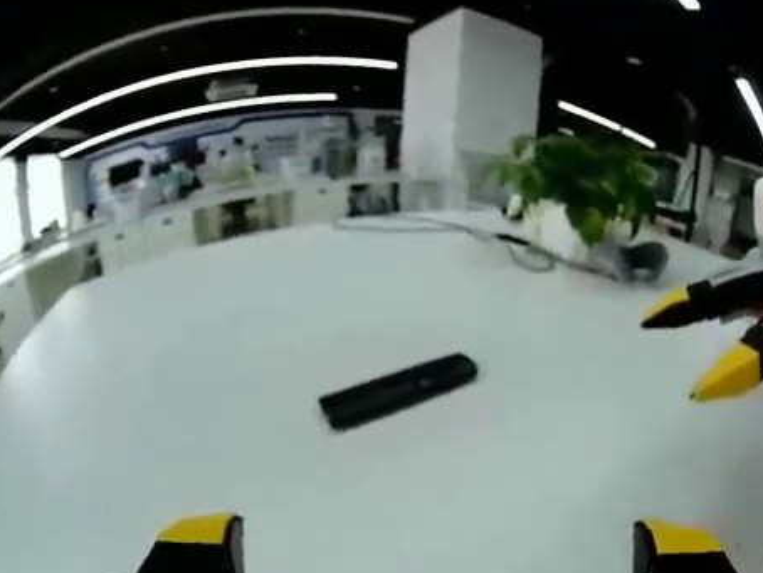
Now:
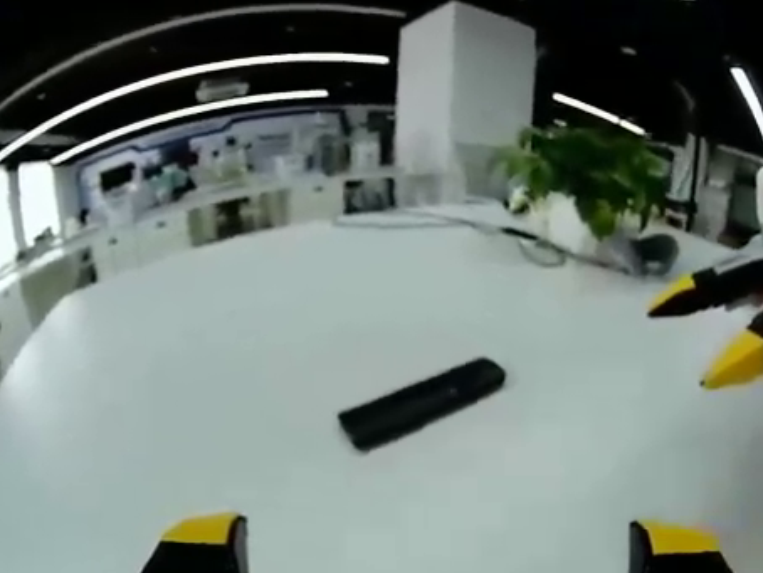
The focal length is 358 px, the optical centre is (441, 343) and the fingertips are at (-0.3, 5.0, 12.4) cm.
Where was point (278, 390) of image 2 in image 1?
[271, 384]
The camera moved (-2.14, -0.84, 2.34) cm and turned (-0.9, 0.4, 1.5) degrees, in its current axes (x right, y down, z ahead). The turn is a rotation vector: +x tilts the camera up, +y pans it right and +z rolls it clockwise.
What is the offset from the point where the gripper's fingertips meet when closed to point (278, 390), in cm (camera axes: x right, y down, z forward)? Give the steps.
Same point in image 1: (271, 384)
Lens distortion: too large to triangulate
Depth by eye ≈ 30.8 cm
Right of the camera ≈ -15.3 cm
Down from the camera ≈ 4.4 cm
Offset = (right, down, depth) - fingertips = (-15.3, 4.4, 30.8) - (-0.3, 5.0, 12.4) = (-15.0, -0.6, 18.4) cm
Between the fingers? no
